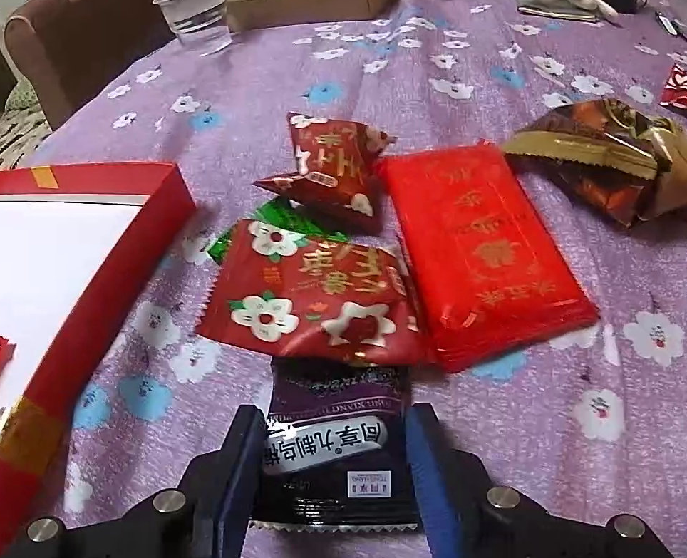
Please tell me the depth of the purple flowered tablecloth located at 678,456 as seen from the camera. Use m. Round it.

0.10

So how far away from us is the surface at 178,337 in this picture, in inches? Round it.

6

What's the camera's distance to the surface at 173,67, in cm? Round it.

37

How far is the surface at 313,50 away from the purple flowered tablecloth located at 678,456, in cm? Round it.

35

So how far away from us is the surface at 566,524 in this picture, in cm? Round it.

7

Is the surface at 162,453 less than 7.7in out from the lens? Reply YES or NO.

YES

